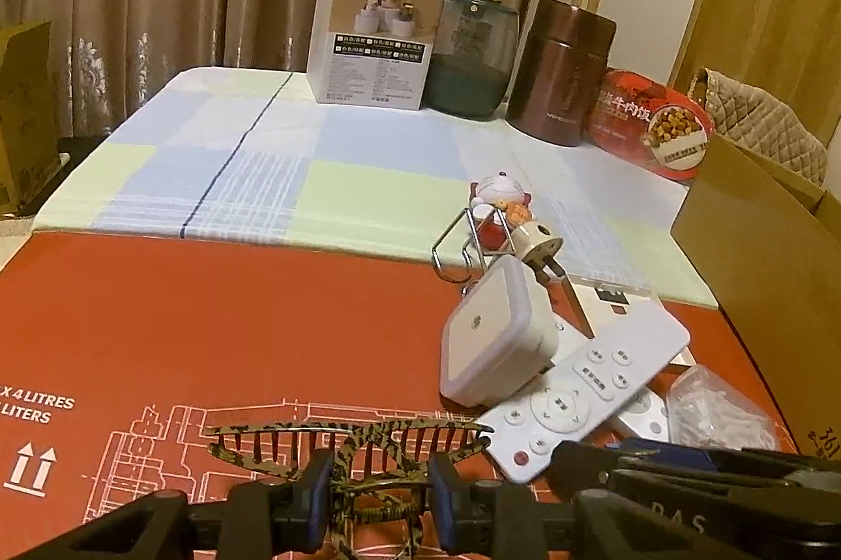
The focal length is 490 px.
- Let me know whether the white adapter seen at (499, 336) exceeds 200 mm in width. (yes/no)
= No
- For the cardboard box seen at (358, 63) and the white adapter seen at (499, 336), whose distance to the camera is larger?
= cardboard box
